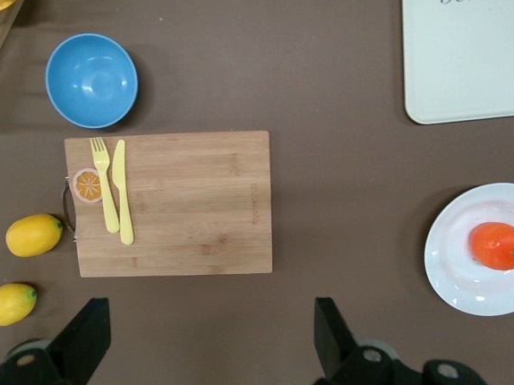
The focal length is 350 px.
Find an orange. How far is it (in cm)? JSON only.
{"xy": [85, 185], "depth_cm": 56.1}
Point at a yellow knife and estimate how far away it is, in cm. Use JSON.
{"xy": [119, 166], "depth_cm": 55.6}
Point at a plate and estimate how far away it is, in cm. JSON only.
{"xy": [477, 290], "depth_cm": 58.5}
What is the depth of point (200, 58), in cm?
54.3
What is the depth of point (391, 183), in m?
0.566
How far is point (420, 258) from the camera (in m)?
0.585
